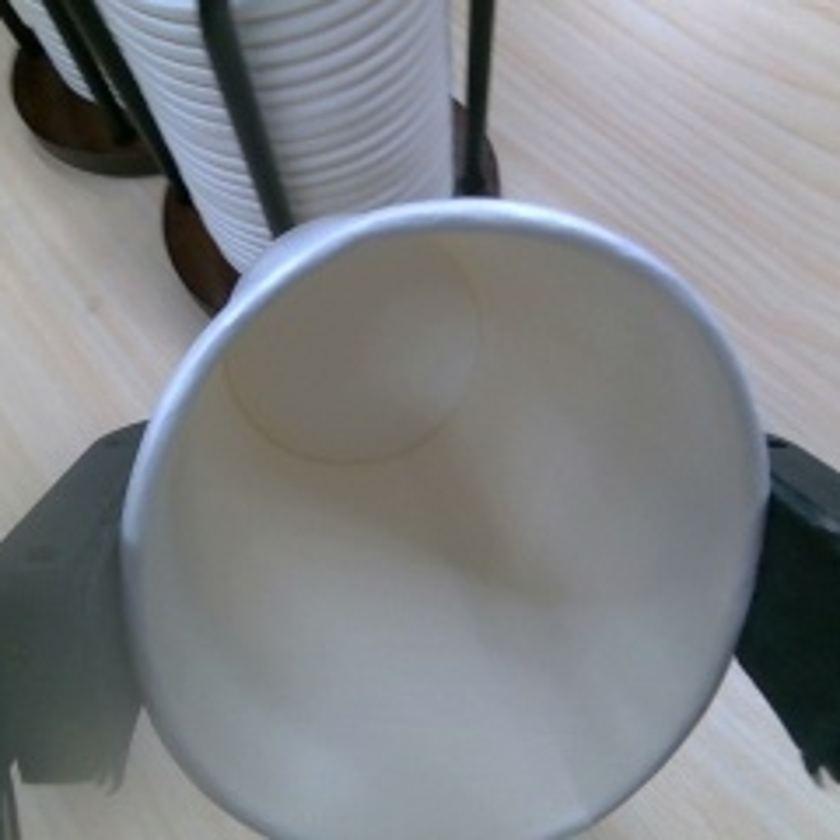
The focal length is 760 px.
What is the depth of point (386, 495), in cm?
14.6
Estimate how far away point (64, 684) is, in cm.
6.6
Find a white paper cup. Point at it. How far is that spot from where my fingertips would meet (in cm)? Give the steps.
Where the fingertips would meet: at (426, 463), depth ≈ 11.2 cm
White paper cup: at (449, 526), depth ≈ 13.1 cm
Forward = object depth − fingertip depth = 13.1 − 11.2 = 1.9 cm
Right of the fingertips ≈ 0.6 cm
Down from the fingertips ≈ 1.2 cm
Distance = √(forward² + right² + down²) = √(1.9² + 0.6² + 1.2²) = 2.3 cm
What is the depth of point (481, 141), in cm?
21.1
